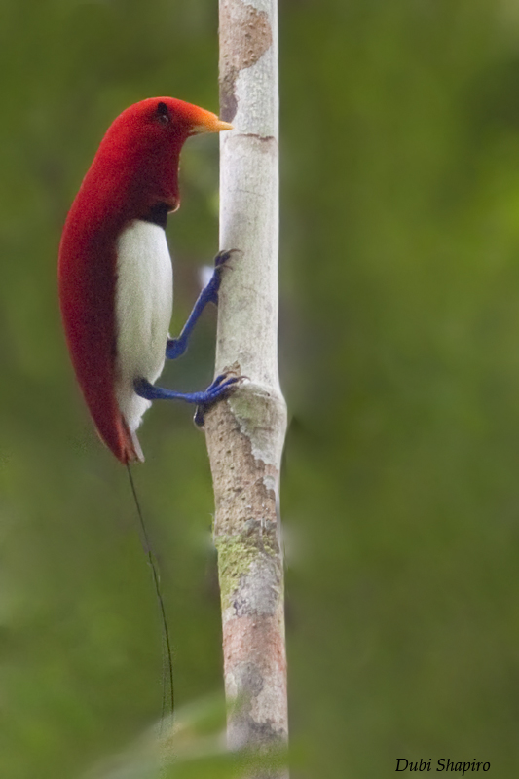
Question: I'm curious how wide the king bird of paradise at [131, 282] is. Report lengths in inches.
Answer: 2.7 in

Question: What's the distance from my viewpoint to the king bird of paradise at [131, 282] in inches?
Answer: 23.0 in

